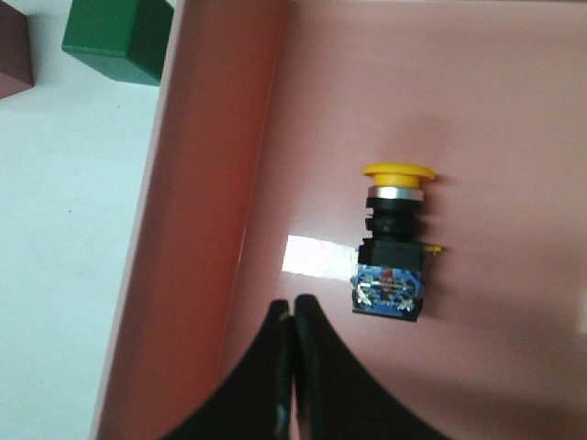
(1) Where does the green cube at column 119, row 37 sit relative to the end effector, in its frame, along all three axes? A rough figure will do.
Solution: Travel 0.10m left, 0.07m up and 0.18m forward.
